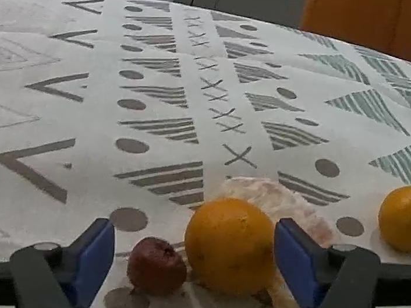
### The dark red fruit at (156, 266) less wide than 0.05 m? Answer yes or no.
Yes.

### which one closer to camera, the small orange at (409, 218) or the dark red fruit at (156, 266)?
The dark red fruit.

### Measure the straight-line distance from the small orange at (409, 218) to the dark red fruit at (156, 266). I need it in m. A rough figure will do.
~0.14 m.

